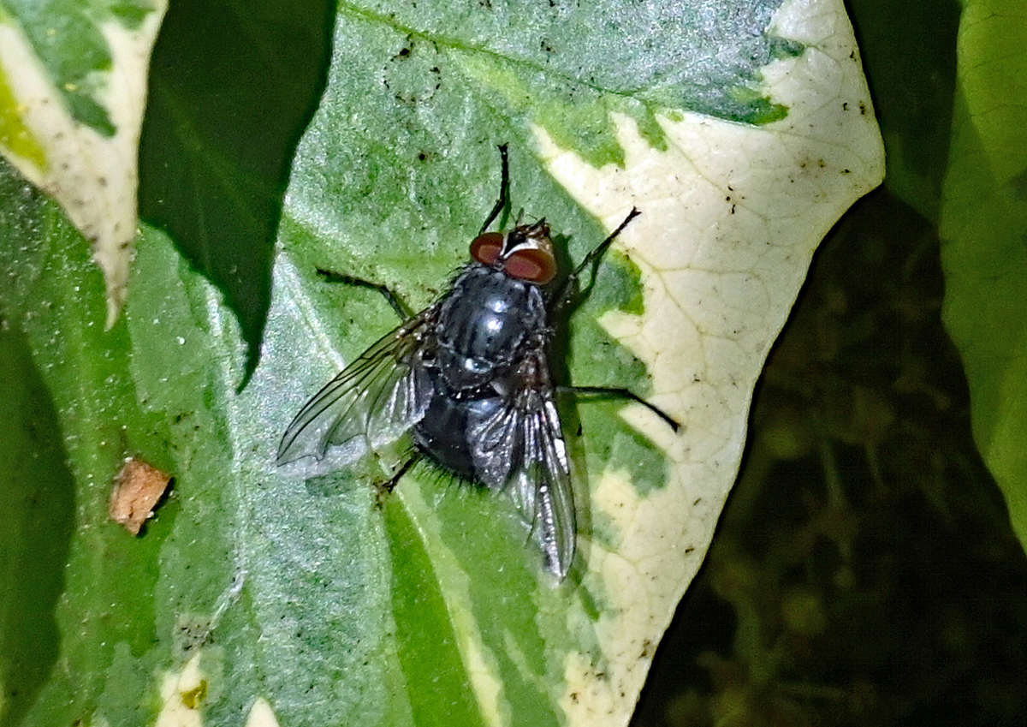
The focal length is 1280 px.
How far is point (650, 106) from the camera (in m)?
0.049
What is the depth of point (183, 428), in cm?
5.0
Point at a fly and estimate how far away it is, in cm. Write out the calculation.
Location: (471, 382)
Opposite edges: (394, 480), (632, 210)
Span in the image = √((632 − 394)² + (480 − 210)²) = 360 px
Actual span ≈ 1.5 cm
Depth = focal length × actual span / span in the image = 1280 × 1.5 / 360 = 5.3 cm
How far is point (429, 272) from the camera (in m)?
0.052
